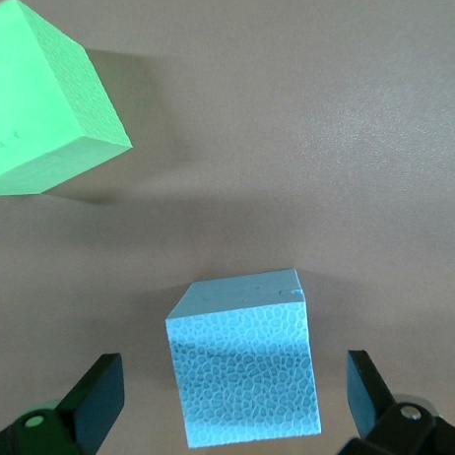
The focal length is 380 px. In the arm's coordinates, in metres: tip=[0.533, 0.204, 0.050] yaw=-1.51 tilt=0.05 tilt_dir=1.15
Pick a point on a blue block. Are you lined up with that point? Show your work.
Blue block: at (236, 331)
Spot straight below the gripper: (235, 358)
Offset right in the image ≈ 0.002 m
Offset up in the image ≈ 0.014 m
Image right, in the arm's axes = (cos(yaw), sin(yaw)) = (cos(-1.51), sin(-1.51)) = (0.061, -0.998)
Image up, in the arm's axes = (-sin(yaw), cos(yaw)) = (0.998, 0.061)
Move = offset right × image right + offset up × image up = 0.002 × (0.061, -0.998) + 0.014 × (0.998, 0.061) = (0.014, -0.001) m
Target = tip + move = (0.533, 0.204) + (0.014, -0.001) = (0.547, 0.203) m
Length of the move = √(0.014² + (-0.001)²) = 0.014 m
Lined up (within 0.02 m)? 0.014 < 0.02, so yes
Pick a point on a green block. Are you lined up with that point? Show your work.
Green block: at (32, 120)
Spot straight below the gripper: (235, 358)
Offset right in the image ≈ -0.080 m
Offset up in the image ≈ 0.102 m
Image right, in the arm's axes = (cos(yaw), sin(yaw)) = (cos(-1.51), sin(-1.51)) = (0.061, -0.998)
Image up, in the arm's axes = (-sin(yaw), cos(yaw)) = (0.998, 0.061)
Move = offset right × image right + offset up × image up = -0.080 × (0.061, -0.998) + 0.102 × (0.998, 0.061) = (0.097, 0.086) m
Target = tip + move = (0.533, 0.204) + (0.097, 0.086) = (0.630, 0.290) m
Length of the move = √(0.097² + 0.086²) = 0.130 m
Lined up (within 0.02 m)? 0.130 ≥ 0.02, so no
